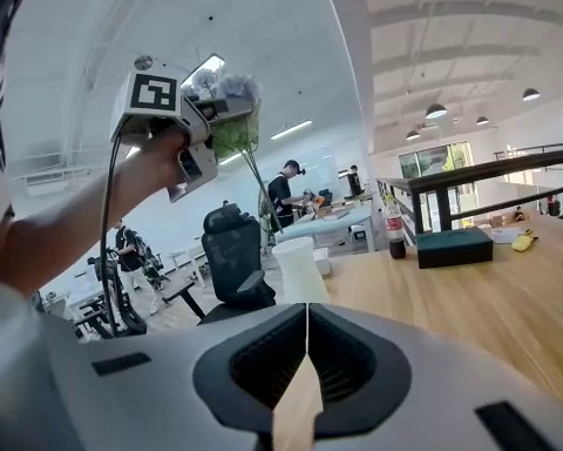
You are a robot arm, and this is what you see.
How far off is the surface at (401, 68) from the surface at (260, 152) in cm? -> 490
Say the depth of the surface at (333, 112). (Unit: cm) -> 461
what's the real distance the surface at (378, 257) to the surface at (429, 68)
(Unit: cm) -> 552
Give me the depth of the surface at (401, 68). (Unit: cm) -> 274
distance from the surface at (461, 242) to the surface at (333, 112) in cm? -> 559
